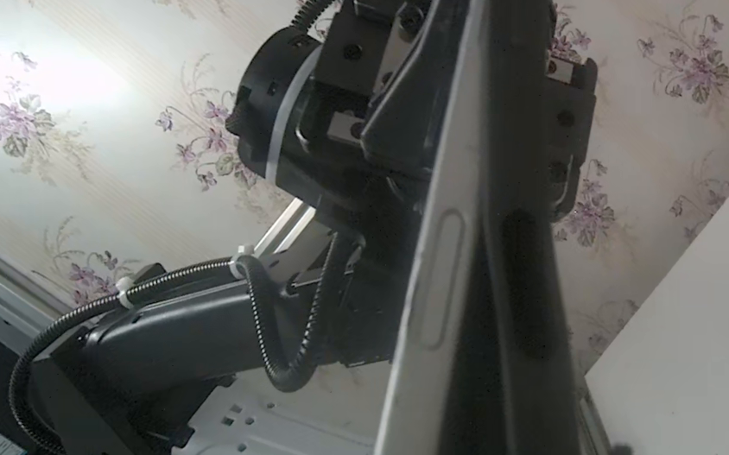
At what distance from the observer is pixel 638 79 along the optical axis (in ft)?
2.20

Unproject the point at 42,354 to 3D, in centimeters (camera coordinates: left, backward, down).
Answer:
(19.2, -46.3, 7.1)

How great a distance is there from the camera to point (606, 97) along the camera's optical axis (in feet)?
2.23

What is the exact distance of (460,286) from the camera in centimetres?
8.0

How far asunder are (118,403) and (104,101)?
0.40 metres

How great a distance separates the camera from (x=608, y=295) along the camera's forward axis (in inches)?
28.66

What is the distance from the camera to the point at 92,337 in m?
0.45

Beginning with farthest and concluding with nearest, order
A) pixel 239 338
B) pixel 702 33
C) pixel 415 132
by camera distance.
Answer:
pixel 702 33, pixel 239 338, pixel 415 132

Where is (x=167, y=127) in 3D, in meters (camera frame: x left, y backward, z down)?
(0.213, -0.766, -0.113)

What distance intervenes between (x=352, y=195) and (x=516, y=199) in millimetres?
232

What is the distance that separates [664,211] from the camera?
69.6 cm

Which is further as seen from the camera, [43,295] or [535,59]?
[43,295]

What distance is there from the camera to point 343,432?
18.97 inches

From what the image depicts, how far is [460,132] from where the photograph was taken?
82 mm

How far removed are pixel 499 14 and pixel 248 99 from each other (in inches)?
8.94

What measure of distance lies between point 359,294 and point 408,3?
0.523ft

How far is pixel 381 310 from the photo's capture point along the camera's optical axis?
31.9 centimetres

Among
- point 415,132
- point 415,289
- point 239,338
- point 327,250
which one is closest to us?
point 415,289

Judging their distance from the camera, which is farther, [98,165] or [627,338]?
[98,165]

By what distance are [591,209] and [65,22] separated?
25.07 inches

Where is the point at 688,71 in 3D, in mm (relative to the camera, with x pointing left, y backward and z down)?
(-412, -657, -186)

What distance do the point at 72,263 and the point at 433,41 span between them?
0.74m

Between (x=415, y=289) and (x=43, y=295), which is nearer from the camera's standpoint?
(x=415, y=289)
